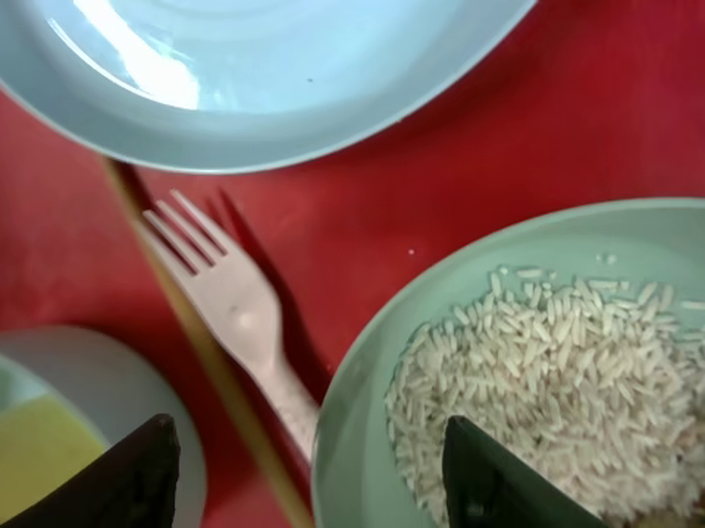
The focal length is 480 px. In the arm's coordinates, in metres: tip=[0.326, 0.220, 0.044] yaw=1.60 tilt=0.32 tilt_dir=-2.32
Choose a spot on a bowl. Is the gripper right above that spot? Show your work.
Bowl: pixel (701, 244)
Going straight down, the gripper lands at: (343, 358)
Gap right in the picture ≈ 0.083 m
Gap up in the picture ≈ 0.036 m
Picture right, in the arm's axes = (cos(yaw), sin(yaw)) = (cos(1.60), sin(1.60)) = (-0.029, 1.000)
Picture up, in the arm's axes = (-sin(yaw), cos(yaw)) = (-1.000, -0.029)
Move = gap right * picture right + gap up * picture up = 0.083 * (-0.029, 1.000) + 0.036 * (-1.000, -0.029) = (-0.038, 0.082) m
New position = tip + move = (0.326, 0.220) + (-0.038, 0.082) = (0.288, 0.302) m
Length of the move = sqrt((-0.038)^2 + 0.082^2) = 0.090 m
Lined up (within 0.02 m)? 0.090 >= 0.02, so no
